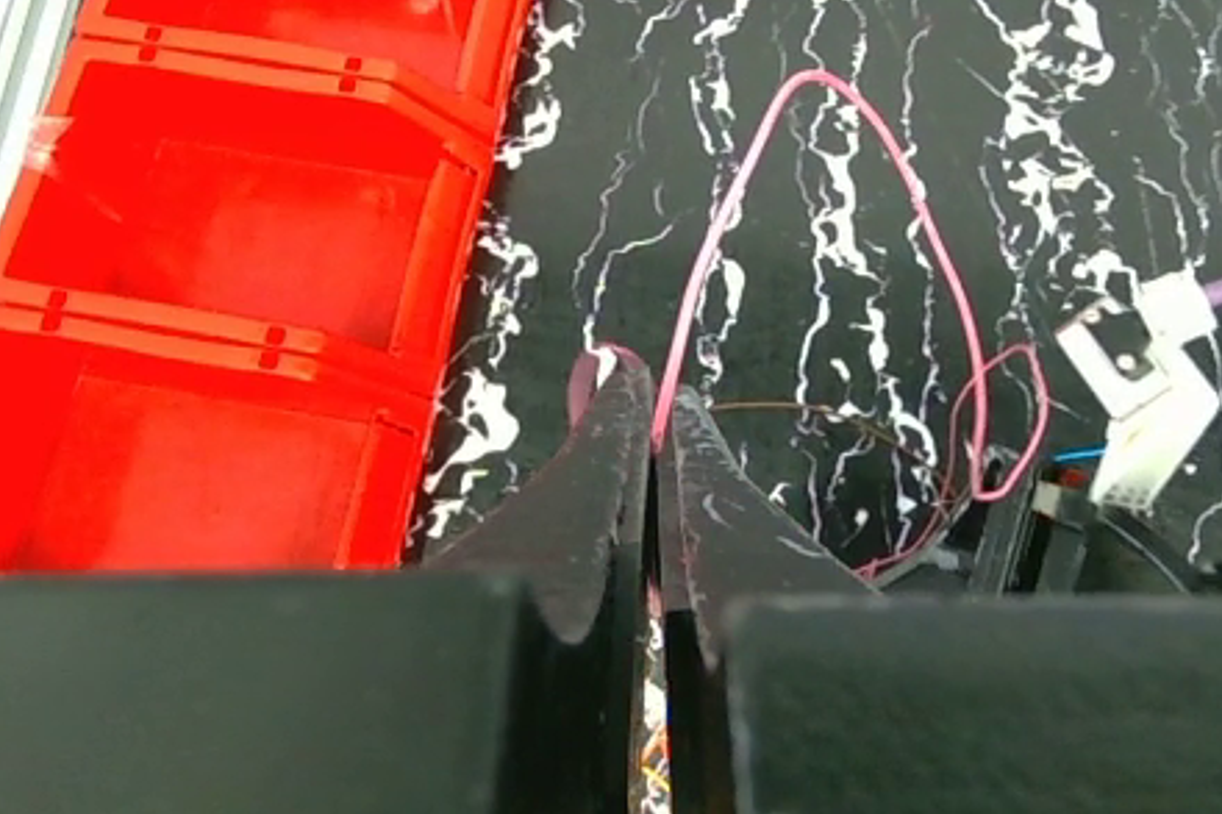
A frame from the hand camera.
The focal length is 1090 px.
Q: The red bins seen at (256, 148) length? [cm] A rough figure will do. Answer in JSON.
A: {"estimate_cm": 18}
